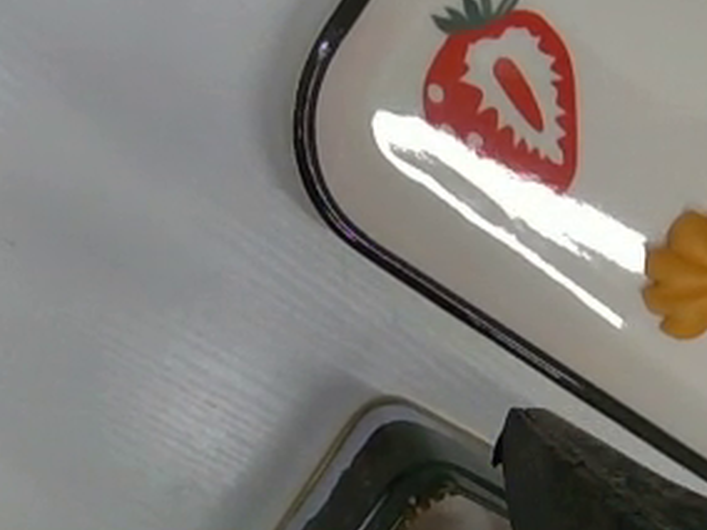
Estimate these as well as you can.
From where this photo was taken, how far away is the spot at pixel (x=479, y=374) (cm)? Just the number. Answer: 32.2
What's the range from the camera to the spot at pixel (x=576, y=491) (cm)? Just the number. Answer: 11.9
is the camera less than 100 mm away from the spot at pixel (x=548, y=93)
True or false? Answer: false
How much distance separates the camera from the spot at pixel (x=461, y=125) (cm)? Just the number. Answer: 29.3
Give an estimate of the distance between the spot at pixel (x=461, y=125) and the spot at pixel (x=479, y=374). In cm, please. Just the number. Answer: 8.2
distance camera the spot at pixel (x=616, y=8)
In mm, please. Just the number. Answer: 294
